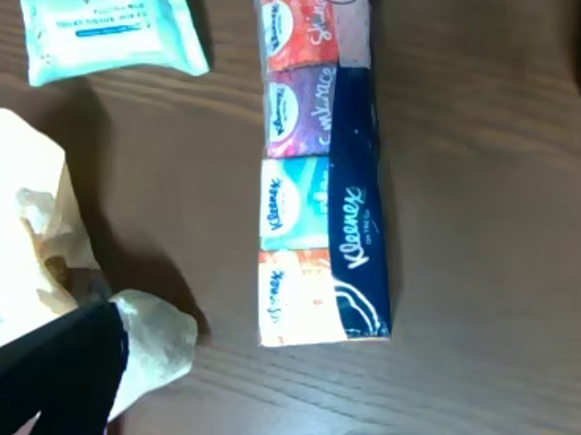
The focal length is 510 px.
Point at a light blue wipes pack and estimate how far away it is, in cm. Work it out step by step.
Position in the image: (114, 27)
Opposite edges: (26, 26), (188, 9)
Apparent size = √((188 − 26)² + (26 − 9)²) = 163 px
Actual size ≈ 10.7 cm
Distance from the camera = focal length × actual size ÷ apparent size = 510 × 10.7 ÷ 163 = 33.5 cm
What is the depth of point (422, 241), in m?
0.344
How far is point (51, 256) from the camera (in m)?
0.306
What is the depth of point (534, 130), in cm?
35.7
